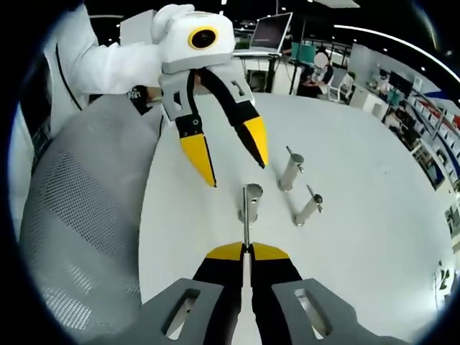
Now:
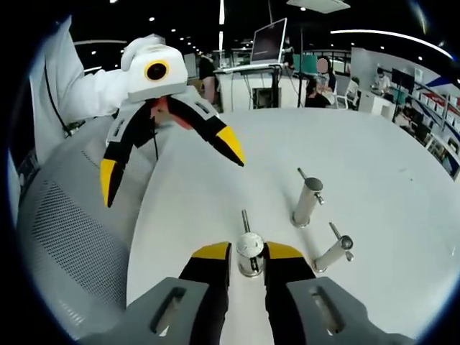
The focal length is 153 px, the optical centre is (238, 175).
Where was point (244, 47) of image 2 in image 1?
[243, 27]
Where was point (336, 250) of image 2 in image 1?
[310, 205]
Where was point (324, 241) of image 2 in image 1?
[303, 204]
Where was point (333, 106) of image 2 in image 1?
[325, 95]
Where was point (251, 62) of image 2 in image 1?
[251, 47]
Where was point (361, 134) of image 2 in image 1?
[345, 127]
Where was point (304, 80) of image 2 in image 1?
[299, 68]
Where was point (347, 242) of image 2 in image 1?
[319, 199]
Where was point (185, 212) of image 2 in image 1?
[192, 175]
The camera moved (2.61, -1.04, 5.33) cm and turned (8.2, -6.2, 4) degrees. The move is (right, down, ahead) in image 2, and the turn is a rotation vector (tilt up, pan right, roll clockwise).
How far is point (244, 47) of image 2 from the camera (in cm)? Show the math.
Match in image 1: (243, 27)
Lens distortion: too large to triangulate
Estimated depth ≈ 342.9 cm
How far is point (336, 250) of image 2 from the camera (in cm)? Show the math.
Match in image 1: (310, 205)
Lens distortion: too large to triangulate
Estimated depth ≈ 9.2 cm
